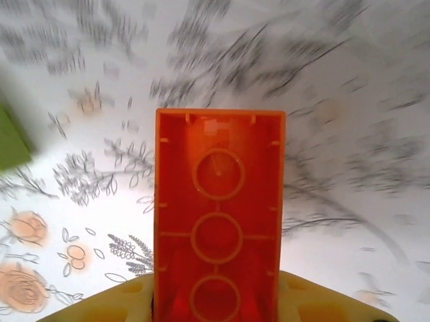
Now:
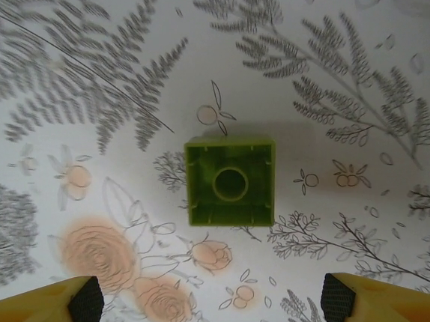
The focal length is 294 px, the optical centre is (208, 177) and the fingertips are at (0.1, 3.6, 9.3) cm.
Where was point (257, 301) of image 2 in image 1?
[90, 256]
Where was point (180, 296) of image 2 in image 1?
[28, 278]
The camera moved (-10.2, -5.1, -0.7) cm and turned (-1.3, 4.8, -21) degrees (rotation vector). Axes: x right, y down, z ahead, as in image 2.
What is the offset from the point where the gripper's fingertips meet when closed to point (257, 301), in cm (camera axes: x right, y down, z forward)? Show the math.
Match in image 1: (90, 256)
Lens distortion: small
With the camera's turn undone = (90, 256) rotated by (1.3, -4.8, 21) degrees = (41, 198)
Disparity in x = 41 − 257 = -216 px
Pixels from centre = 41 − 208 = -167 px
Depth = (focal length × move right − pixels from centre × move ahead) / disparity = (294 × (-10.2) − (-167) × (-0.7)) / (-216) = (-2998.8 − 116.9) / (-216) = -3115.7 / (-216) = 14.4 cm
Right of the camera = (x − centre x) × depth / focal length = (257 − 208) × 14.4 / 294 = 2.4 cm
Down from the camera = (y − centre y) × depth / focal length = (301 − 177) × 14.4 / 294 = 6.1 cm
Offset = (right, down, depth) − fingertips = (2.4, 6.1, 14.4) − (0.1, 3.6, 9.3) = (2.3, 2.5, 5.1) cm
Would the fingertips close on that exact spot? no
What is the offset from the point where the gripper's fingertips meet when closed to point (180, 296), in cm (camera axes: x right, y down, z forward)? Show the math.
Match in image 1: (28, 278)
Lens distortion: small
With the camera's turn undone = (28, 278) rotated by (1.3, -4.8, 21) degrees = (-31, 197)
Disparity in x = -31 − 180 = -211 px
Pixels from centre = -31 − 208 = -239 px
Depth = (focal length × move right − pixels from centre × move ahead) / disparity = (294 × (-10.2) − (-239) × (-0.7)) / (-211) = (-2998.8 − 167.3) / (-211) = -3166.1 / (-211) = 15.0 cm
Right of the camera = (x − centre x) × depth / focal length = (180 − 208) × 15.0 / 294 = -1.4 cm
Down from the camera = (y − centre y) × depth / focal length = (296 − 177) × 15.0 / 294 = 6.1 cm
Offset = (right, down, depth) − fingertips = (-1.4, 6.1, 15.0) − (0.1, 3.6, 9.3) = (-1.5, 2.5, 5.7) cm
Would the fingertips close on that exact spot? no
